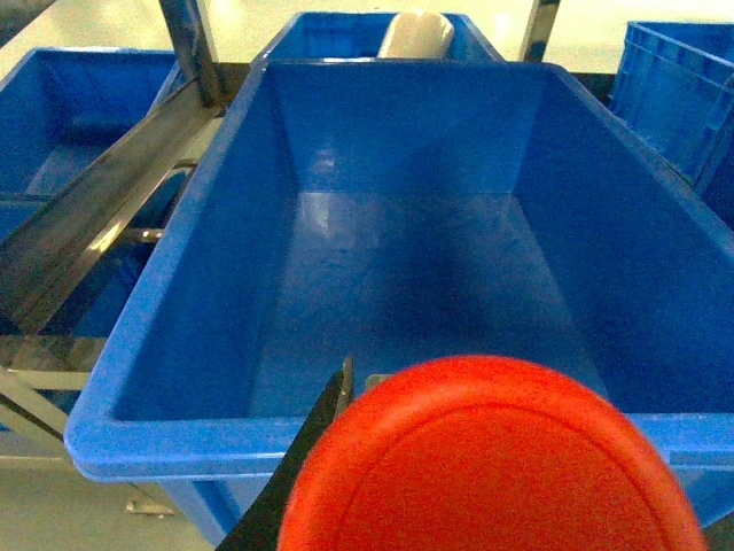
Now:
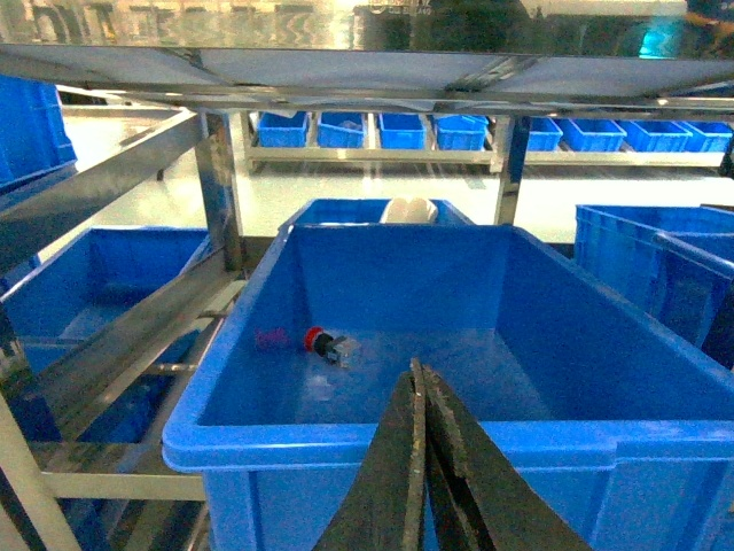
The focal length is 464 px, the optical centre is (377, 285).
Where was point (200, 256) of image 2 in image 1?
[170, 89]
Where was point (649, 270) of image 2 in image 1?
[708, 118]
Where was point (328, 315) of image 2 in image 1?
[318, 174]
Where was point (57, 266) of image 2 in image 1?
[4, 101]
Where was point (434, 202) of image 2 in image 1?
[449, 18]
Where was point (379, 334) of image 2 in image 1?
[377, 197]
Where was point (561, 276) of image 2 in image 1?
[606, 144]
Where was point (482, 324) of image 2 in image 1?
[497, 187]
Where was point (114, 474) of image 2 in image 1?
[86, 372]
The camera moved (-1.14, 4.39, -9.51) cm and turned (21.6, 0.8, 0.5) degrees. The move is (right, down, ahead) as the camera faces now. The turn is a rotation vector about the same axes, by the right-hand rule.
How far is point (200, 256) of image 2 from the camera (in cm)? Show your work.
Same point in image 1: (170, 89)
Lens distortion: small
Without the rotation = (170, 89) rotated by (-21.6, -0.8, -0.5) degrees = (178, 276)
Shift in x = 178 − 200 = -22 px
Pixels from centre = 178 − 377 = -199 px
Depth = (focal length × move right − pixels from centre × move ahead) ÷ shift = (464 × (-1.14) − (-199) × (-9.51)) ÷ (-22) = (-528.96 − 1892.49) ÷ (-22) = -2421.45 ÷ (-22) = 110.1 cm
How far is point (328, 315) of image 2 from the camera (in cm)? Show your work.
Same point in image 1: (318, 174)
Lens distortion: small
Without the rotation = (318, 174) rotated by (-21.6, -0.8, -0.5) degrees = (312, 352)
Shift in y = 352 − 315 = 37 px
Pixels from centre = 352 − 285 = 67 px
Depth = (focal length × move down − pixels from centre × move ahead) ÷ shift = (464 × 4.39 − 67 × (-9.51)) ÷ 37 = (2036.96 − (-637.17)) ÷ 37 = 2674.13 ÷ 37 = 72.3 cm
